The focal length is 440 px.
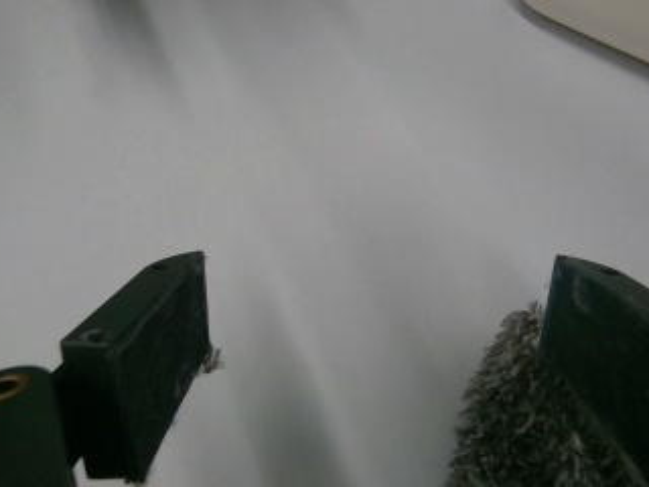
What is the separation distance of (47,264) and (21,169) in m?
0.053

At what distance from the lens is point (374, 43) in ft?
0.690

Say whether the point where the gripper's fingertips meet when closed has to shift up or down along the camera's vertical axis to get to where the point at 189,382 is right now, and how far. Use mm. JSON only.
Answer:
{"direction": "down", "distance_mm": 21}

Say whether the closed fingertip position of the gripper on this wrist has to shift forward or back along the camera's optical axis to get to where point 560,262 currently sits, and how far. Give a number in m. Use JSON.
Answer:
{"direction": "back", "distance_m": 0.027}

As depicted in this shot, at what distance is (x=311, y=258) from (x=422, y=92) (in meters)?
0.094

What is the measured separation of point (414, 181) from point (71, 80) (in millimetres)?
169

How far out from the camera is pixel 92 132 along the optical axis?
190 millimetres

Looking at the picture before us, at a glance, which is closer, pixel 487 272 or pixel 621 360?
pixel 621 360

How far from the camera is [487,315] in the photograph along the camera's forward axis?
135 millimetres

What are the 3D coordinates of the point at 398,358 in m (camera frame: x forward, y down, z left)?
(0.130, 0.034, -0.022)

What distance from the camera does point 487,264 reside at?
0.144 meters

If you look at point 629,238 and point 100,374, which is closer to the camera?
point 100,374

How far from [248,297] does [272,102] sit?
93 mm

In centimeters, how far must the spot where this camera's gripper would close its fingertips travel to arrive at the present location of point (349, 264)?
3.6

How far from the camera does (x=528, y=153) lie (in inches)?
6.62

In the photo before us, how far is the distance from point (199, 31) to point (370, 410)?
0.200 meters

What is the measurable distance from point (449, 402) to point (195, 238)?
3.91 inches

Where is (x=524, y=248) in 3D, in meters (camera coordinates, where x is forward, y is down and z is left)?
(0.146, 0.002, -0.067)

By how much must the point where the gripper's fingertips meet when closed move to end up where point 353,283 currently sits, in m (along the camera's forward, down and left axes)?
(0.032, 0.006, 0.001)

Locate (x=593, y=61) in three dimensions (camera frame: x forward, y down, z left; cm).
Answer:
(19.4, -8.1, -12.0)

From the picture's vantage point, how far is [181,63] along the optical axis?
0.211 m

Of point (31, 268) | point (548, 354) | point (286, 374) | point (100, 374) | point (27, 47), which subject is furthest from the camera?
point (27, 47)

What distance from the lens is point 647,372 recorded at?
0.216 ft

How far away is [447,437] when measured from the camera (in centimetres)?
11.7

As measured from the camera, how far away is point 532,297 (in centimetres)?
13.7

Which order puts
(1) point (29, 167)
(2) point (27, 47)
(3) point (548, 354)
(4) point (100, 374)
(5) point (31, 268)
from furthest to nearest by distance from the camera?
(2) point (27, 47), (1) point (29, 167), (5) point (31, 268), (3) point (548, 354), (4) point (100, 374)

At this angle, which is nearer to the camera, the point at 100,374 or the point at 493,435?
the point at 100,374
